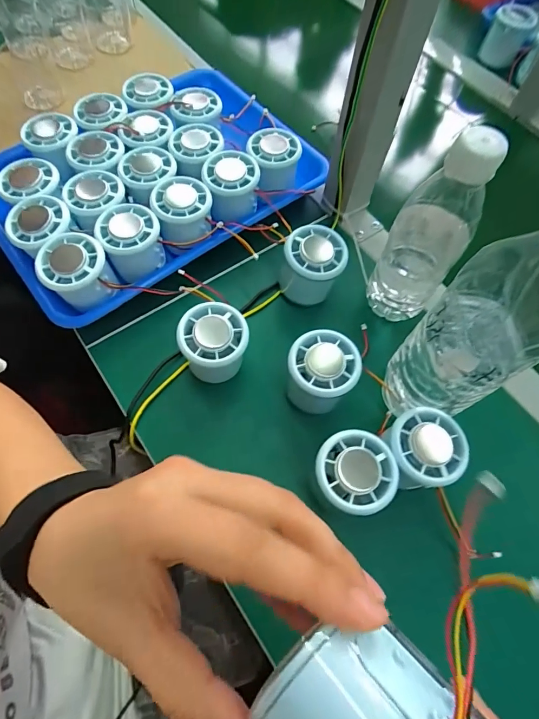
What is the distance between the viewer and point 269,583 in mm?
124

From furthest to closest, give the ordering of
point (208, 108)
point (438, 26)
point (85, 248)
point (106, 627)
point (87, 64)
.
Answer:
point (438, 26) → point (87, 64) → point (208, 108) → point (85, 248) → point (106, 627)

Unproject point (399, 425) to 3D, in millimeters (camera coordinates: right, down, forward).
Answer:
(95, 49, 286)

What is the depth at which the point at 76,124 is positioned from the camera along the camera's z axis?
402mm

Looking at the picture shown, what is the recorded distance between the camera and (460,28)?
0.700 m

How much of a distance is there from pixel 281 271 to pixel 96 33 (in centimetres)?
45.9

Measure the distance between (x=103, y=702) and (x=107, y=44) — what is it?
763 millimetres

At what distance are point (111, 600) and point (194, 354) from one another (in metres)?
0.189

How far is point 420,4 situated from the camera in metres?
0.257

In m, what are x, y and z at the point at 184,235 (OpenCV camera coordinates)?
(-0.081, -0.119, 0.374)

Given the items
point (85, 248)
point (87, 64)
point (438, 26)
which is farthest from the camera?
point (438, 26)

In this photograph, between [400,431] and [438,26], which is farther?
[438,26]

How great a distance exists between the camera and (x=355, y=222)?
0.434 m

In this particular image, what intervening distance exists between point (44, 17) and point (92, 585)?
29.50 inches

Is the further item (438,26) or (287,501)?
(438,26)

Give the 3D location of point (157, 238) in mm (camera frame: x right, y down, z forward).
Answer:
(-103, -111, 357)

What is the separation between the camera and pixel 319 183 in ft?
1.375

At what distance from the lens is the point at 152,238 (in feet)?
1.151

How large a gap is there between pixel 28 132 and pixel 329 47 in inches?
39.88

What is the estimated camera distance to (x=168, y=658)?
0.448 feet

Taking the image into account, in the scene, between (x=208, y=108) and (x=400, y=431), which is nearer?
(x=400, y=431)

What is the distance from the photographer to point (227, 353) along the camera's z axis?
313 millimetres

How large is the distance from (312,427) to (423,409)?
0.308ft
